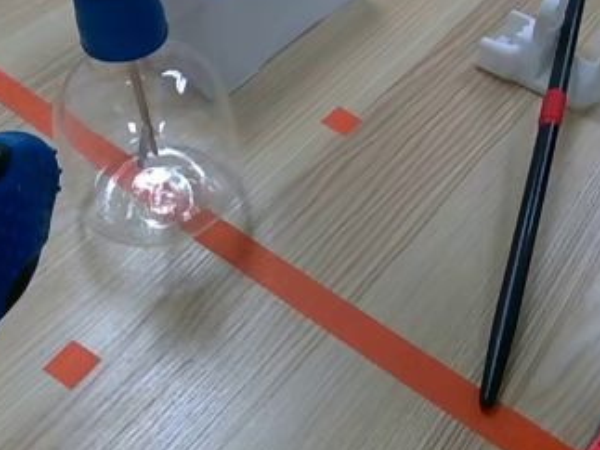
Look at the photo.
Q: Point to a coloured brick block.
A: Coloured brick block not found
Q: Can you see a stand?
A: Yes
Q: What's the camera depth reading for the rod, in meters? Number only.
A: 0.392
